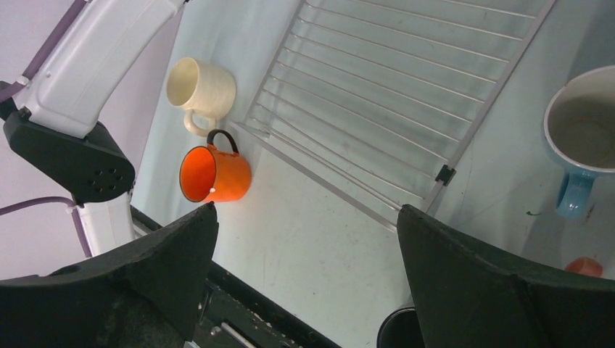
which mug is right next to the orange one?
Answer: the cream mug
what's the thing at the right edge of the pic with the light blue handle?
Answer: It's a mug, whitish inside with a light blue handle.
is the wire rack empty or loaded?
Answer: empty
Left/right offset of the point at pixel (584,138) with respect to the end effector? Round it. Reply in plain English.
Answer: Something like 11 in right.
